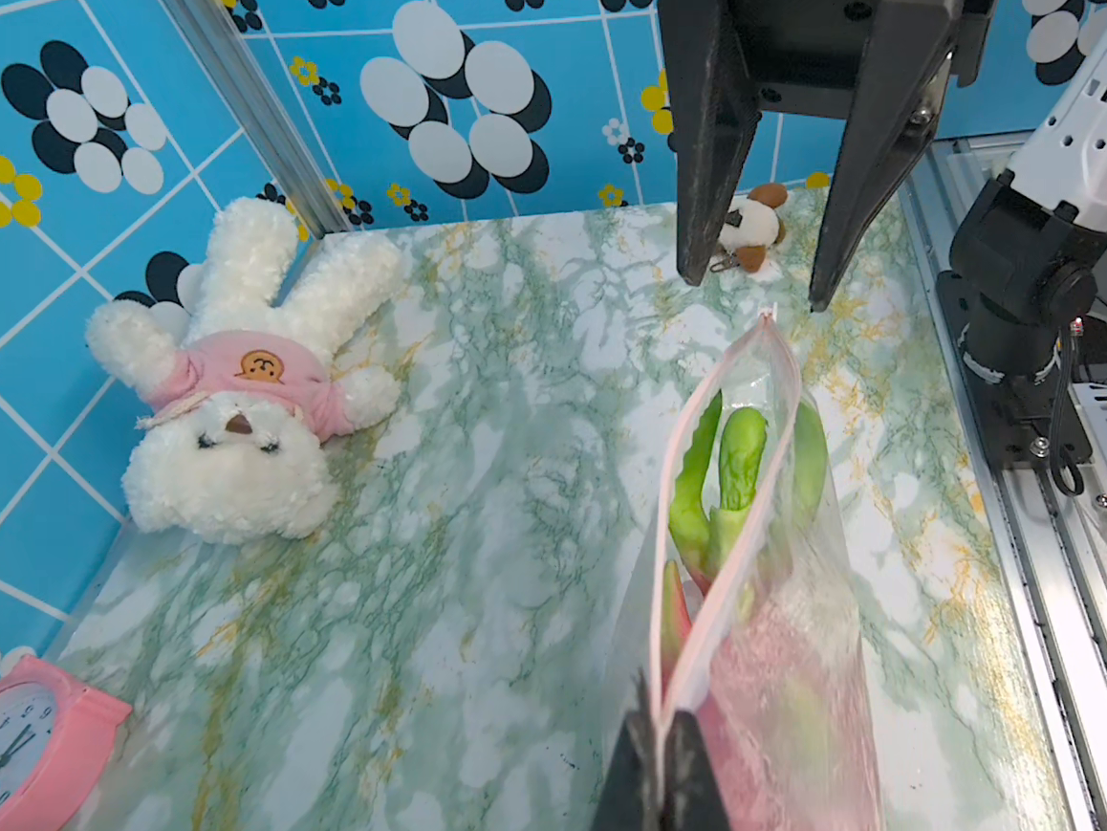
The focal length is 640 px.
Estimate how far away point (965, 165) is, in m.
0.710
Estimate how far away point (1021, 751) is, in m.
0.365
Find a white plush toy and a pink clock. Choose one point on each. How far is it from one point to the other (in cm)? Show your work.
White plush toy: pixel (225, 473), depth ≈ 48.2 cm
Pink clock: pixel (8, 768), depth ≈ 42.0 cm
Offset in the image plane ≈ 20.0 cm
Depth offset = 48.2 - 42.0 = 6.2 cm
Straight-line distance = sqrt(offset in the image plane^2 + depth offset^2) = sqrt(20.0^2 + 6.2^2) = 20.9 cm
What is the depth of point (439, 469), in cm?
55.9
